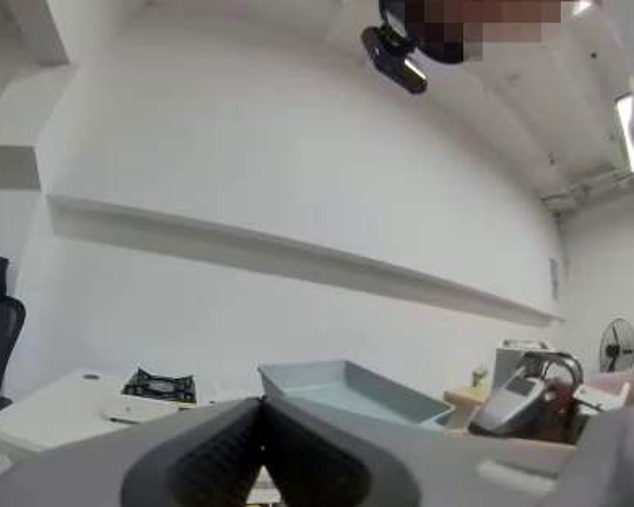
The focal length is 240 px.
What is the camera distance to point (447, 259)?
1.533 m

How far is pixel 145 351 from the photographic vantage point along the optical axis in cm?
82.5

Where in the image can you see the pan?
(355, 392)

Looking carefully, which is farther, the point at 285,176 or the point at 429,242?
the point at 429,242

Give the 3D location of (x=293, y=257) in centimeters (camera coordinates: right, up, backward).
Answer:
(-11.4, -1.9, -121.4)

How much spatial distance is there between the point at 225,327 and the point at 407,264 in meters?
0.997

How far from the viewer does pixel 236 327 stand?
1025mm

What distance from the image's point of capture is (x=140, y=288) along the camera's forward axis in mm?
872

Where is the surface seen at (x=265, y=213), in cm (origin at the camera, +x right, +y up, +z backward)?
(-21.6, 17.6, -104.8)

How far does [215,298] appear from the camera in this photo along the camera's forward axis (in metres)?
1.011

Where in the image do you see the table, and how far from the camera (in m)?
(52,413), 0.288 m

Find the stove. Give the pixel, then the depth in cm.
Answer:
[156, 389], 51.6 cm

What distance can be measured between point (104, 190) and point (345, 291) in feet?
4.045

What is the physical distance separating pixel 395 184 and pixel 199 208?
1.102 metres

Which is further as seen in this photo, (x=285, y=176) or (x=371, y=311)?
(x=371, y=311)

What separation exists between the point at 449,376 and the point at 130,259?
2058 millimetres

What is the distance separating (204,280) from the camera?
1005 millimetres

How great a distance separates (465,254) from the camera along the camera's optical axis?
5.381 feet

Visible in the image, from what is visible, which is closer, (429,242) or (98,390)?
(98,390)

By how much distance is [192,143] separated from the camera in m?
0.972
